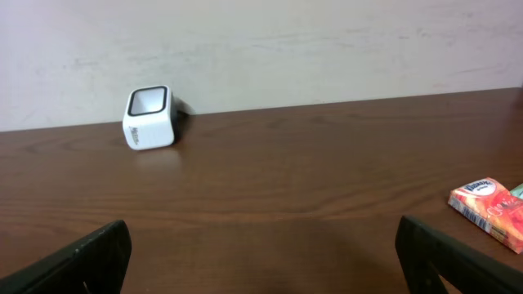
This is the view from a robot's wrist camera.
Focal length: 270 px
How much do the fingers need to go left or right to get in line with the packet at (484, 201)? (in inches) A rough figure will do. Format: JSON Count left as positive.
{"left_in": -9}
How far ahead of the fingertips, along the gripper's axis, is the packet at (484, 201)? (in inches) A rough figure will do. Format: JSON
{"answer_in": 6}
